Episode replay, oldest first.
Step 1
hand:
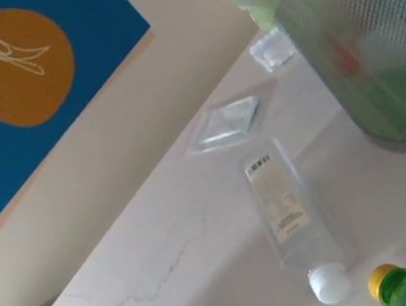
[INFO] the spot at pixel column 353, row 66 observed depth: 452 mm.
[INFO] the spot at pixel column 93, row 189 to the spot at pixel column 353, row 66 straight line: 504 mm.
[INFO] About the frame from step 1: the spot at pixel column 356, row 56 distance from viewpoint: 440 mm.
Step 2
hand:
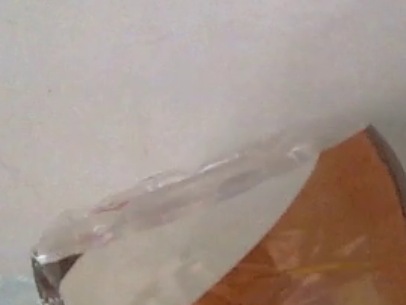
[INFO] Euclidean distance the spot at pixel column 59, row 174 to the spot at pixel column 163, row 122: 29 mm.
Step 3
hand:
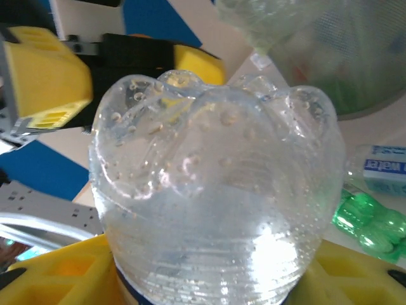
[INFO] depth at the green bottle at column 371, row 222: 292 mm.
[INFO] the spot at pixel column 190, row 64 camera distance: 199 mm.
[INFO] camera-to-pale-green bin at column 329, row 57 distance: 362 mm.
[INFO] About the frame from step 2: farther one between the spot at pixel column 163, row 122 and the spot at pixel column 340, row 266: The spot at pixel column 163, row 122.
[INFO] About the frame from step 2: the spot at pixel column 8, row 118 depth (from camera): 141 mm.
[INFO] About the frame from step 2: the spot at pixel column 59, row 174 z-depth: 138 mm.
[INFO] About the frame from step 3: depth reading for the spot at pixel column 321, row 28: 327 mm.
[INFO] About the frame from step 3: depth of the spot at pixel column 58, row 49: 122 mm.
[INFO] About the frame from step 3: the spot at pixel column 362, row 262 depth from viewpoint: 67 mm.
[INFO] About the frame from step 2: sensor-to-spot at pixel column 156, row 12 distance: 121 mm.
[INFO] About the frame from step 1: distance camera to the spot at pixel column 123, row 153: 858 mm.
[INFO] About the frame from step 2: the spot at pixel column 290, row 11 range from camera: 109 mm.
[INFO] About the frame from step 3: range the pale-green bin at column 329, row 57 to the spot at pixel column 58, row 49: 364 mm.
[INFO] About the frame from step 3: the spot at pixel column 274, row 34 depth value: 355 mm.
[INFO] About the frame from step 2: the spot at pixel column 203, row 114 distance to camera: 120 mm.
